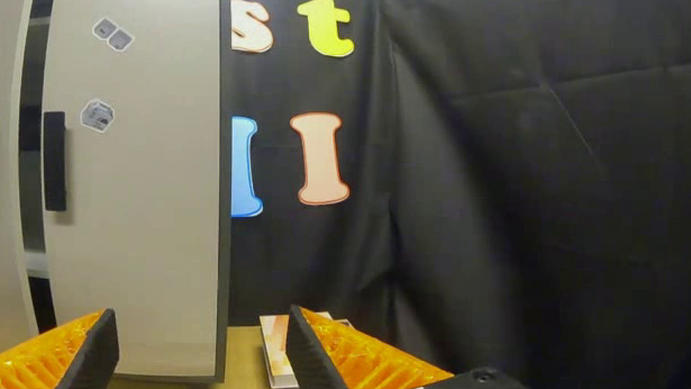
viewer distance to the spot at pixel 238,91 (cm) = 95.7
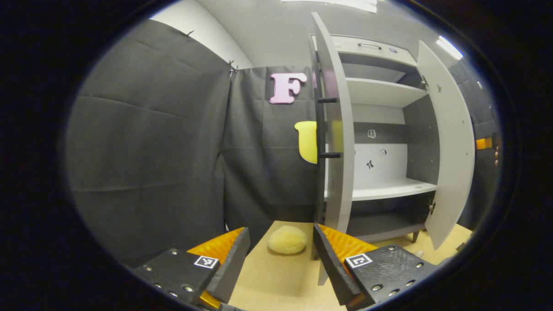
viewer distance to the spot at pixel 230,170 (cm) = 95.8
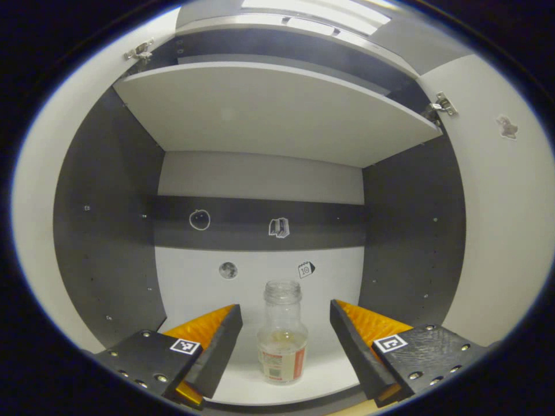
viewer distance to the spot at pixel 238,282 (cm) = 36.7
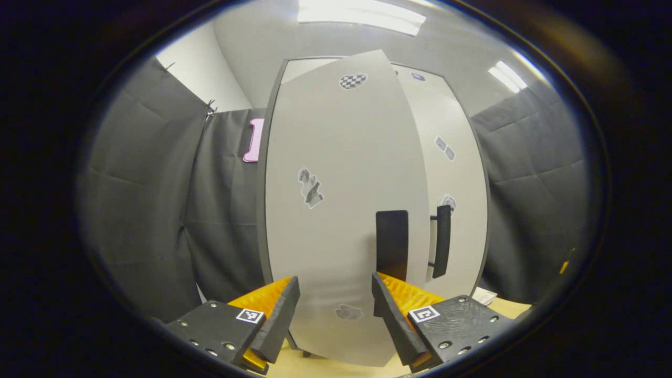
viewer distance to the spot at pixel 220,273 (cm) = 61.0
